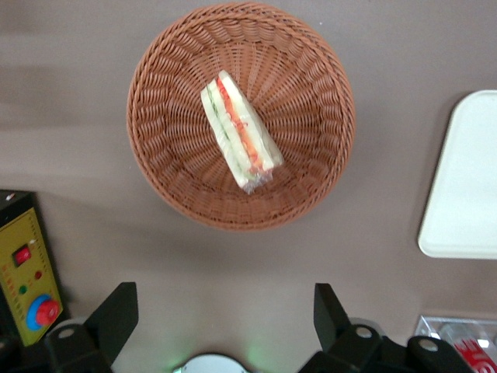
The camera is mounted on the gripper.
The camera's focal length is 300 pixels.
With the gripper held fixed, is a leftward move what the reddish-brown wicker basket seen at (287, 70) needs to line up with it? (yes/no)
yes
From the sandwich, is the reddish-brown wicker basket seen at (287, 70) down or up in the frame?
up
